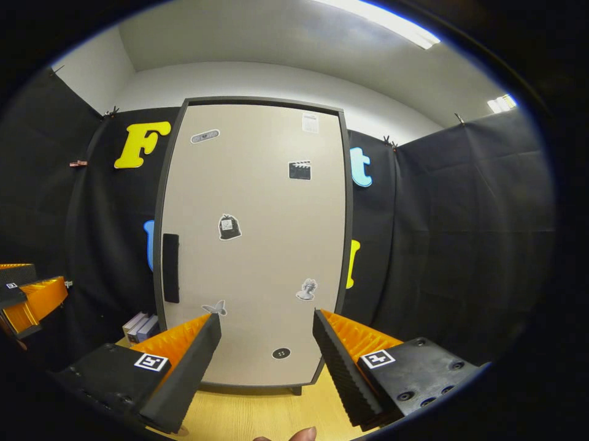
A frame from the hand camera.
(1) i need the depth for the tall beige cabinet at (255, 245)
I need it in mm. Roughly is fine.
Solution: That's 344 millimetres.
(2) I'm trying to tell which is farther from the camera, the surface at (139, 192) or the black vertical handle at (170, 267).
Solution: It's the surface at (139, 192).
(3) What distance is the surface at (164, 236) from the camera at? I need it in mm. Roughly is fine.
Solution: The camera is 303 millimetres from the surface at (164, 236).
(4) How far from the surface at (196, 252) is the black vertical handle at (170, 267)? I need it in mm. Roughly is fine.
Solution: Estimated: 61 millimetres.
(5) Not the pixel distance, the real one: how far is the surface at (170, 301) from the surface at (304, 315)? I need it in mm. Roughly is fine.
Solution: Around 265 millimetres, point to point.
(6) Camera-to-surface at (170, 301) range? I need it in mm. Roughly is fine.
Solution: It's roughly 288 millimetres from the lens.
